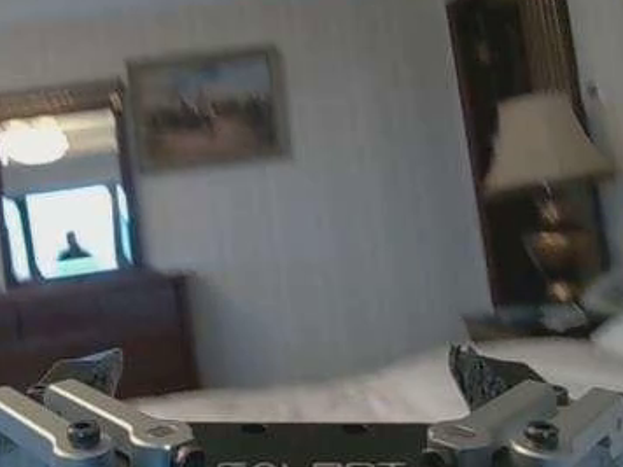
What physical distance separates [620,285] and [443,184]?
5.514 ft

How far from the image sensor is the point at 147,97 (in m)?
3.547

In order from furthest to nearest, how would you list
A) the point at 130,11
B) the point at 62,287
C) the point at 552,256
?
1. the point at 130,11
2. the point at 62,287
3. the point at 552,256

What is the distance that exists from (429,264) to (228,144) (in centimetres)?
125.2

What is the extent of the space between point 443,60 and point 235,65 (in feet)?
3.738

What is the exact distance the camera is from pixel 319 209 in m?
3.663

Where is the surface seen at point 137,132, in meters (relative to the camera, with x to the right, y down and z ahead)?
(-0.918, -0.537, 3.537)

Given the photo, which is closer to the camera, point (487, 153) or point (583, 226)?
point (583, 226)

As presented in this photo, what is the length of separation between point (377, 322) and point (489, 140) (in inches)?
44.01

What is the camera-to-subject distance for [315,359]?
363.6 cm

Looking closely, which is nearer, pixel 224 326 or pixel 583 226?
pixel 583 226

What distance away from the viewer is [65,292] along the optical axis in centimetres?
301.0

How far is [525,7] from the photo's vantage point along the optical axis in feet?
9.333

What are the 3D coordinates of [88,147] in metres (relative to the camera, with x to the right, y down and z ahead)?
(-1.162, -0.448, 3.474)

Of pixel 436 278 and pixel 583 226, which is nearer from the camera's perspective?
pixel 583 226

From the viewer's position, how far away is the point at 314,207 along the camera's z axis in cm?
366.0

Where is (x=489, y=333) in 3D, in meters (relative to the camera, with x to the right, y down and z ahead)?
(0.575, 0.323, 2.303)

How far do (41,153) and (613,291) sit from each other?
2710 millimetres

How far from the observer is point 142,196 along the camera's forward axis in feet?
11.600

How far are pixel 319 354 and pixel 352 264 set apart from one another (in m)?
0.500

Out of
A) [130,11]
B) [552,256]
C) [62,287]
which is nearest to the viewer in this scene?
[552,256]

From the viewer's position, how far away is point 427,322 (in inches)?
146.61

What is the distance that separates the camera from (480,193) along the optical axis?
3.662 metres
